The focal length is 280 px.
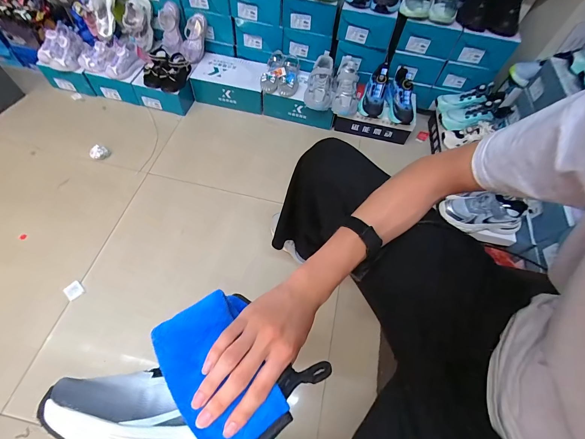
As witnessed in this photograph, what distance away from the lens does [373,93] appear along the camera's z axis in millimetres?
1127

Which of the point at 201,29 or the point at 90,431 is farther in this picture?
the point at 201,29

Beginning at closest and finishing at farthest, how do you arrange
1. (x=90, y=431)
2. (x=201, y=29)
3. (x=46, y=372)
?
(x=90, y=431) → (x=46, y=372) → (x=201, y=29)

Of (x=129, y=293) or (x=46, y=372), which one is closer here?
(x=46, y=372)

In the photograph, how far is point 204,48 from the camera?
1325 mm

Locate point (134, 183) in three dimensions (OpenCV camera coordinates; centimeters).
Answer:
(-58.9, -13.6, 106.0)

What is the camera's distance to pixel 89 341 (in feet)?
2.571

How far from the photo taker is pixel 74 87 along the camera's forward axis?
1.295 metres

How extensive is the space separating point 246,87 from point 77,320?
103.3 cm

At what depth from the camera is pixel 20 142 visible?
3.761 feet

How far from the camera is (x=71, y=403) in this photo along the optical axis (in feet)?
0.831

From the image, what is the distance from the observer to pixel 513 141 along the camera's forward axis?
0.996 feet

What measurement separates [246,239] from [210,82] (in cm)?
72.3

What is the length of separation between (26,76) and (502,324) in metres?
1.943

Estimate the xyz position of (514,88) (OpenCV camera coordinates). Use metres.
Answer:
(0.846, -0.500, 1.080)

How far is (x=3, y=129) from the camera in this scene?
3.852 feet

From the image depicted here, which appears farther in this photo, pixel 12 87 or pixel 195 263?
pixel 12 87

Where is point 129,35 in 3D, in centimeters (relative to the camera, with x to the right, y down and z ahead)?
(-70.6, -79.6, 122.6)

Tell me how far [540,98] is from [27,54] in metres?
2.087

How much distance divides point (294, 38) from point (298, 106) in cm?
27.9

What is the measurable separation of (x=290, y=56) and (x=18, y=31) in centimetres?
115.6

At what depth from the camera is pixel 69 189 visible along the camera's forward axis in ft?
3.394

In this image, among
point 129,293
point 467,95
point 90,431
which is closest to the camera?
point 90,431
